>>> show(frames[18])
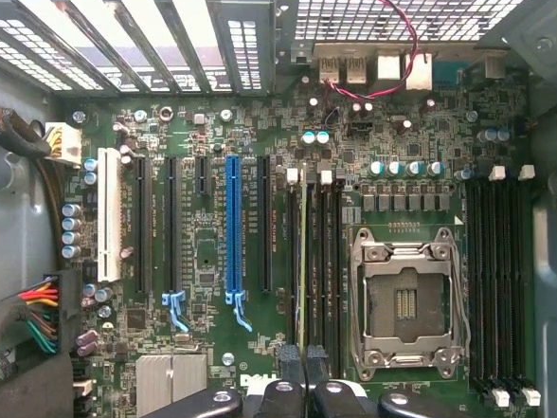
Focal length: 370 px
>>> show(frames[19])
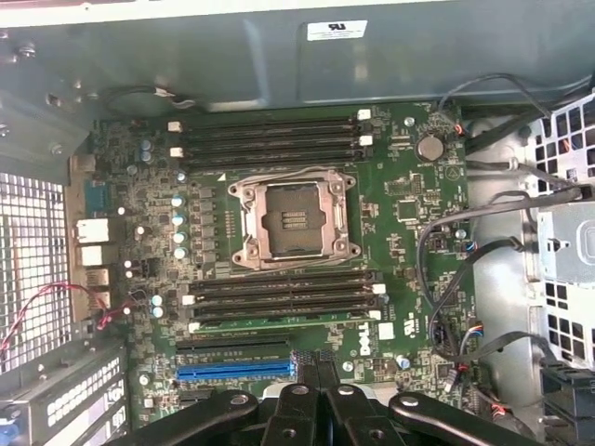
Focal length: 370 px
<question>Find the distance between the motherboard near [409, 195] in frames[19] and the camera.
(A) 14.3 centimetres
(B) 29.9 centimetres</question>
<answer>B</answer>
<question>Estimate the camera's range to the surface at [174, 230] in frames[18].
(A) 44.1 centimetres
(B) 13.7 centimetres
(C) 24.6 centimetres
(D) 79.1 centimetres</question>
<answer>C</answer>
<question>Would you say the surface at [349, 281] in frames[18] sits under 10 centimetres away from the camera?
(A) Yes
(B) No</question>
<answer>B</answer>
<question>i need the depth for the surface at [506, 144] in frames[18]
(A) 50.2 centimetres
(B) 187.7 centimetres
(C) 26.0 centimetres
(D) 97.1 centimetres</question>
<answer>C</answer>
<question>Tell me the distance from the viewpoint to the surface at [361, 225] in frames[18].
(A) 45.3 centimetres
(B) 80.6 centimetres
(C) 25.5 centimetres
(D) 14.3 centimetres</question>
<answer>C</answer>
